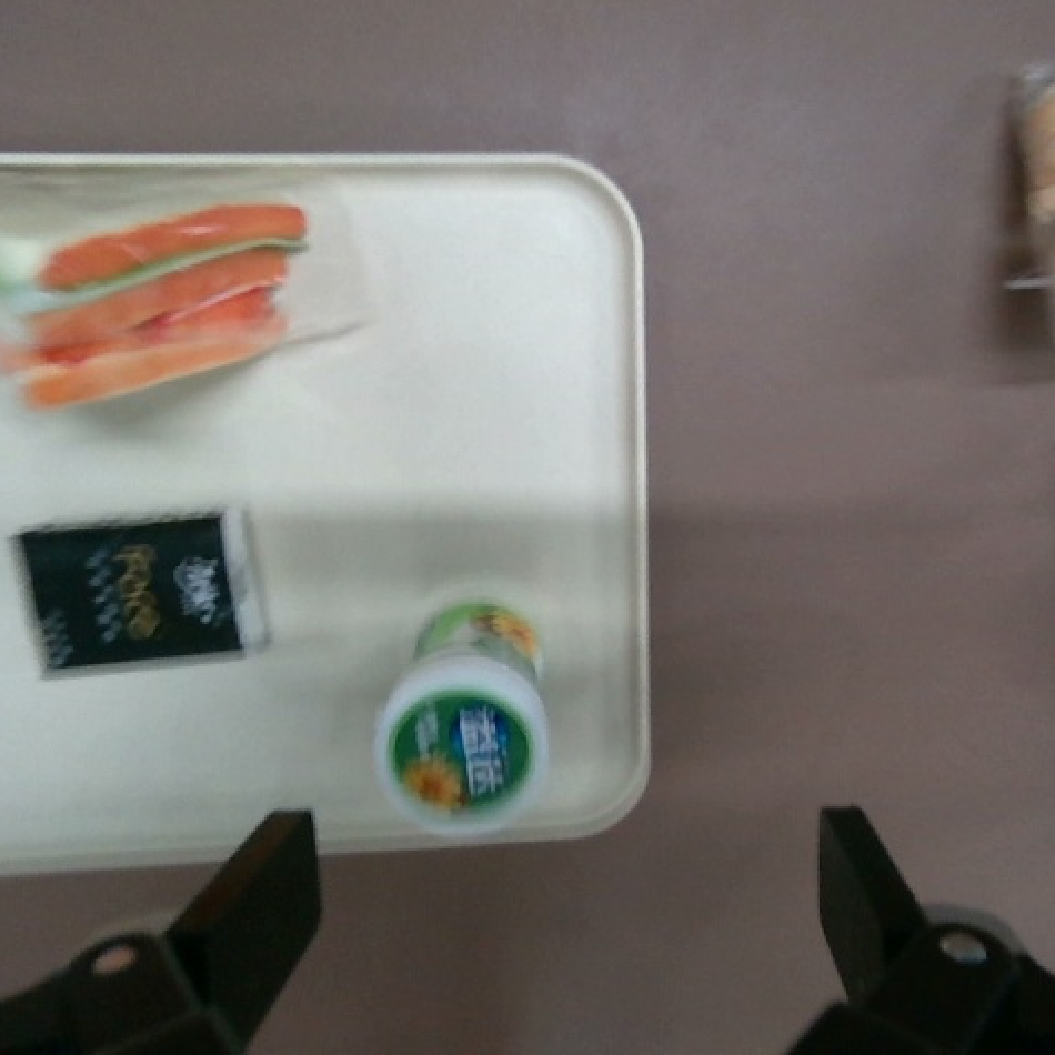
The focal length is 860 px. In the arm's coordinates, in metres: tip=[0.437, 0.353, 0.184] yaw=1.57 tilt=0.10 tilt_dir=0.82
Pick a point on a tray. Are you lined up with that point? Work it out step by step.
Tray: at (414, 460)
Where the gripper would land: (570, 564)
Error right in the picture ≈ -0.058 m
Error up in the picture ≈ 0.043 m
Picture right, in the arm's axes = (cos(yaw), sin(yaw)) = (cos(1.57), sin(1.57)) = (0.001, 1.000)
Picture up, in the arm's axes = (-sin(yaw), cos(yaw)) = (-1.000, 0.001)
Move = error right · picture right + error up · picture up = -0.058 · (0.001, 1.000) + 0.043 · (-1.000, 0.001) = (-0.043, -0.058) m
Goal = tip + move = (0.437, 0.353) + (-0.043, -0.058) = (0.394, 0.295) m
Length of the move = √((-0.043)² + (-0.058)²) = 0.072 m
Lined up (within 0.02 m)? 0.072 ≥ 0.02, so no
